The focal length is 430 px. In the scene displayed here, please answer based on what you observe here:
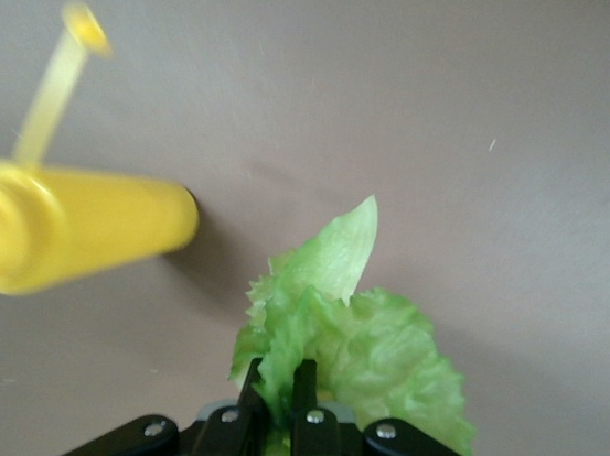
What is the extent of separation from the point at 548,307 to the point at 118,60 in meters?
0.323

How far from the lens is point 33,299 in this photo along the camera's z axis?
303 millimetres

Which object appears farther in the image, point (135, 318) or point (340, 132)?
point (135, 318)

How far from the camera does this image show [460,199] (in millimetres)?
267

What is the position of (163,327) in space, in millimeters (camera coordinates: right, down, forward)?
(-97, 68, 293)

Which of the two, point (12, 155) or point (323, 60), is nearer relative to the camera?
point (323, 60)

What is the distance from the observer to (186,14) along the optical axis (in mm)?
279

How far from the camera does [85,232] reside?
0.545 ft

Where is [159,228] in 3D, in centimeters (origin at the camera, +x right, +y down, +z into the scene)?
(-7.9, 0.0, 23.2)

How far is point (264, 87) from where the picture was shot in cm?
27.6

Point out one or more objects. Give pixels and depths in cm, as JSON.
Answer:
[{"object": "leaf", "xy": [343, 328], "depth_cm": 15.4}, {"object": "lettuce", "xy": [372, 350], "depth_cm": 15.3}]

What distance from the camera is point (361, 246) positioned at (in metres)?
0.162

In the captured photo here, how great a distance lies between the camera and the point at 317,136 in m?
0.274

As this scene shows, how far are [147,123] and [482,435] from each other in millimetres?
302

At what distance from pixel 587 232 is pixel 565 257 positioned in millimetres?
20

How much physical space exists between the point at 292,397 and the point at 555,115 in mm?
235

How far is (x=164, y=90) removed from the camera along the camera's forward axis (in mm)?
284
